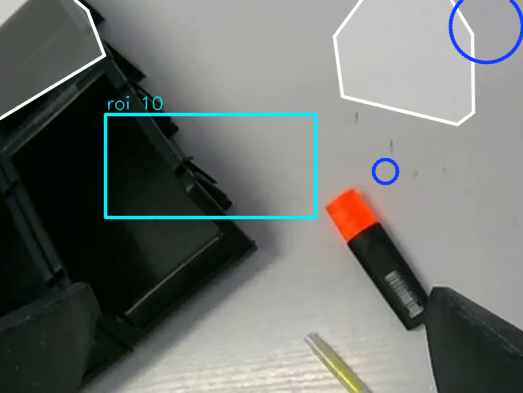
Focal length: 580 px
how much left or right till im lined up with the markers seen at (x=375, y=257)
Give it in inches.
Right 2.7 inches.
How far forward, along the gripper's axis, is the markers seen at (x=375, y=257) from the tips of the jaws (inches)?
6.1 inches.
